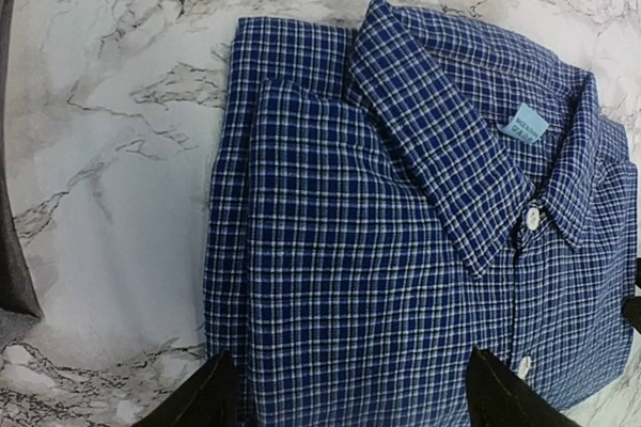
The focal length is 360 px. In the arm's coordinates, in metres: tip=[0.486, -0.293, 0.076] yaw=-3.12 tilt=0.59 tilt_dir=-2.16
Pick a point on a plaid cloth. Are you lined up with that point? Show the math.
Plaid cloth: at (374, 251)
Going straight down, the gripper lands at: (321, 337)
Gap right in the image ≈ 0.022 m
Gap up in the image ≈ 0.031 m
Image right, in the arm's axes = (cos(yaw), sin(yaw)) = (cos(-3.12), sin(-3.12)) = (-1.000, -0.022)
Image up, in the arm's axes = (-sin(yaw), cos(yaw)) = (0.022, -1.000)
Move = gap right × image right + gap up × image up = 0.022 × (-1.000, -0.022) + 0.031 × (0.022, -1.000) = (-0.021, -0.031) m
Goal = tip + move = (0.486, -0.293) + (-0.021, -0.031) = (0.465, -0.324) m
Distance to move = √((-0.021)² + (-0.031)²) = 0.037 m
Lined up (within 0.02 m)? 0.037 ≥ 0.02, so no
